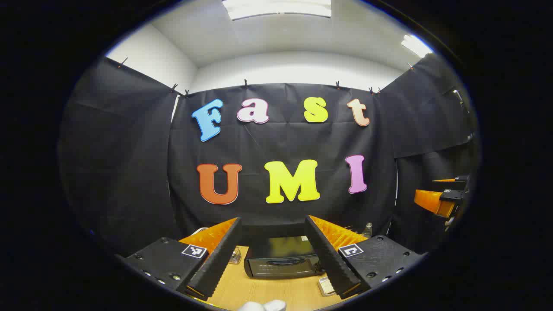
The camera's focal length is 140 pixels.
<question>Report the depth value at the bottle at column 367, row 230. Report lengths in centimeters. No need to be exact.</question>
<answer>46 centimetres</answer>
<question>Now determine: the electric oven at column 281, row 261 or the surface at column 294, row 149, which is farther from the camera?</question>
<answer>the surface at column 294, row 149</answer>
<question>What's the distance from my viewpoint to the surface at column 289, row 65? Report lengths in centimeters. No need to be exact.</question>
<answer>131 centimetres</answer>
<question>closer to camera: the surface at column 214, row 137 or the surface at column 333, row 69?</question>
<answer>the surface at column 214, row 137</answer>
